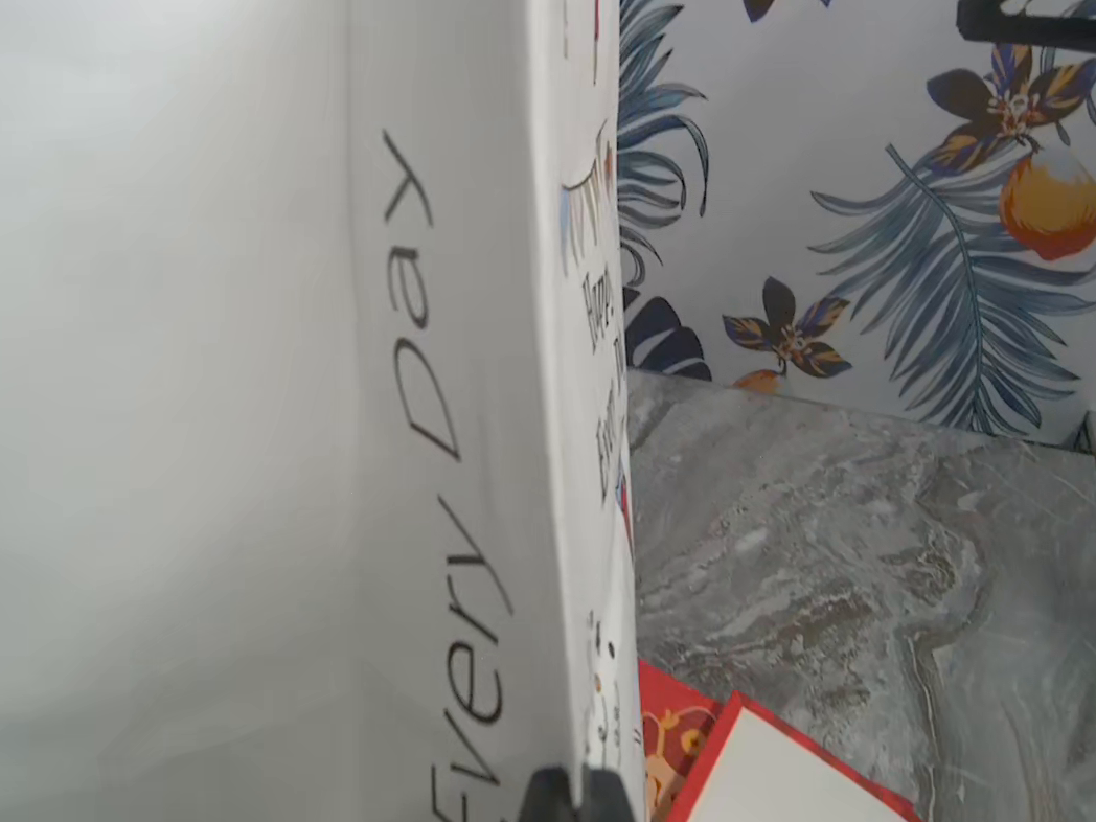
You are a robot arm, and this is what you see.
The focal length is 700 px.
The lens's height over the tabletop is 37.0 centimeters.
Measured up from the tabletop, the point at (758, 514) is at 0.0 centimeters.
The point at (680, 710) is 1.6 centimeters above the tabletop.
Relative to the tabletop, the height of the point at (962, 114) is 24.0 centimeters.
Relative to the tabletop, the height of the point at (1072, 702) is 0.0 centimeters.
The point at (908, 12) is 31.0 centimeters above the tabletop.
